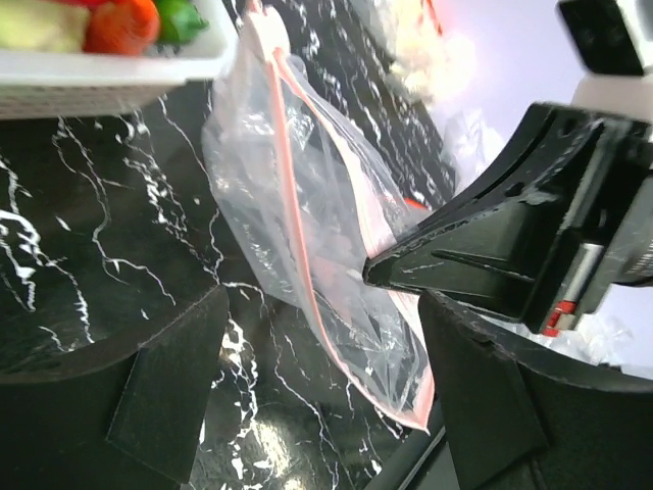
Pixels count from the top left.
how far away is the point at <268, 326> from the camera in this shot The depth is 34.3cm.
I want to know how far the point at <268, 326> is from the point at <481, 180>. Best guess: 21.6cm.
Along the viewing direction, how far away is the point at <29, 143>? Somewhere near 26.6cm.
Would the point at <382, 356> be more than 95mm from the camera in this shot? yes
